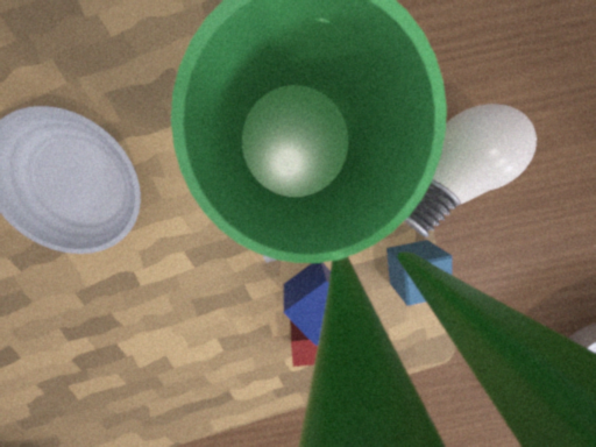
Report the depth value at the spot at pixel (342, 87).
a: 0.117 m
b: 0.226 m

a

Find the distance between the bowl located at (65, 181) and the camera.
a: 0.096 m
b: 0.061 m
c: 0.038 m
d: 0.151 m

d

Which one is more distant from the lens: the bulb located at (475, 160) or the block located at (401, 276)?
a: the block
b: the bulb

a

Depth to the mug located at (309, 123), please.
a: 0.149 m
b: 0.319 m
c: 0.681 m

a

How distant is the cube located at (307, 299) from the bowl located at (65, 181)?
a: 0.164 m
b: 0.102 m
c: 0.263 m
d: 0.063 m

a

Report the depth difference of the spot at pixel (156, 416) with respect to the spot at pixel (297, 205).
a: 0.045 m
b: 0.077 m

b

